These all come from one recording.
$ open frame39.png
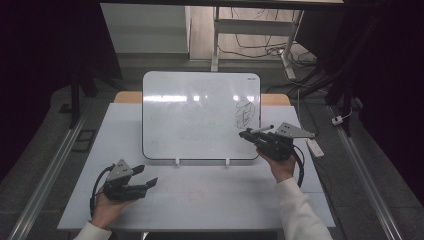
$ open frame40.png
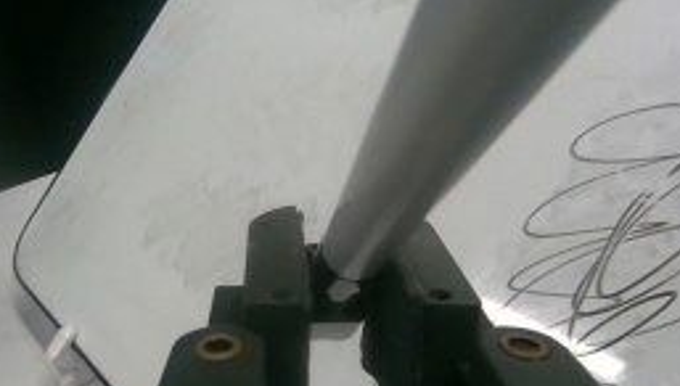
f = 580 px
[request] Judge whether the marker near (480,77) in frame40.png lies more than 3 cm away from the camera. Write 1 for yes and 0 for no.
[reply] 1
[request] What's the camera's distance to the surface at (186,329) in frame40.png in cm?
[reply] 26.0 cm
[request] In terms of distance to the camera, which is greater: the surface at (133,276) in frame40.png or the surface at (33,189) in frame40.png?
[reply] the surface at (33,189) in frame40.png
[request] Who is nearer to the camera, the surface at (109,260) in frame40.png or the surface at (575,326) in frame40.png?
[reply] the surface at (575,326) in frame40.png
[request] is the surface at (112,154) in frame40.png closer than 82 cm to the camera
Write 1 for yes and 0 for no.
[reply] 1
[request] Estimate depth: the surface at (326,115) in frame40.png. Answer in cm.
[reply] 27.5 cm
